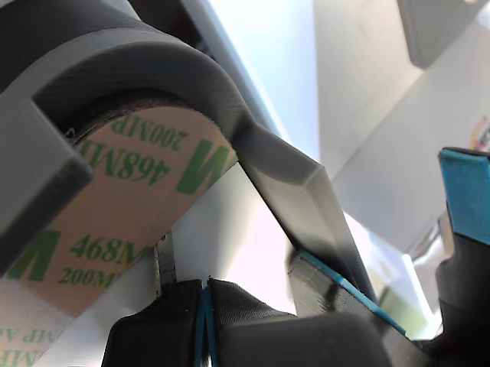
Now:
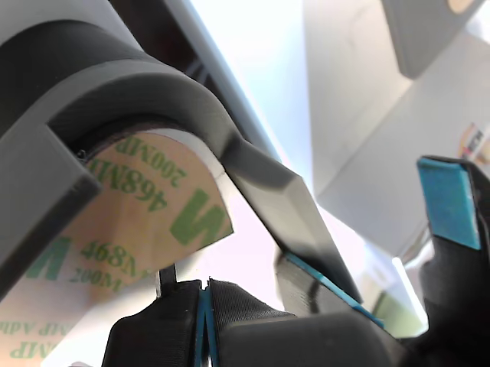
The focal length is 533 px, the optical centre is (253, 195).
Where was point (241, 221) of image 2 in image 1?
[251, 216]
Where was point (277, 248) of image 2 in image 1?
[289, 245]
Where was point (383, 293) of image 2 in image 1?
[387, 289]
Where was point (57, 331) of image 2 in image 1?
[44, 338]
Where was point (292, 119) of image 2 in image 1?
[300, 106]
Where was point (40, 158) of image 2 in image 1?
[22, 138]
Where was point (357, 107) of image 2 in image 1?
[367, 96]
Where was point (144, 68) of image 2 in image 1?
[145, 37]
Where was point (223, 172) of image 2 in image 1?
[235, 159]
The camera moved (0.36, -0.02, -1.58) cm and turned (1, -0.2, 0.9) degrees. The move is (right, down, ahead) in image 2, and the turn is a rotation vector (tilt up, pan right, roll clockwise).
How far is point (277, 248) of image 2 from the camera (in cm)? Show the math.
In image 1: (289, 245)
Lens distortion: small
Without the rotation = (289, 245) rotated by (-1, 0.2, -0.9) degrees = (292, 254)
Parallax in x = 292 - 277 = 15 px
Pixels from centre = 292 - 253 = 39 px
Depth = (focal length × move right - pixels from centre × move ahead) / parallax = (533 × 0.36 - 39 × (-1.58)) / 15 = (191.88 - (-61.62)) / 15 = 253.5 / 15 = 16.9 cm
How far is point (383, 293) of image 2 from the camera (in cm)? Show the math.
In image 1: (387, 289)
Lens distortion: too large to triangulate
Depth by eye ≈ 50.6 cm
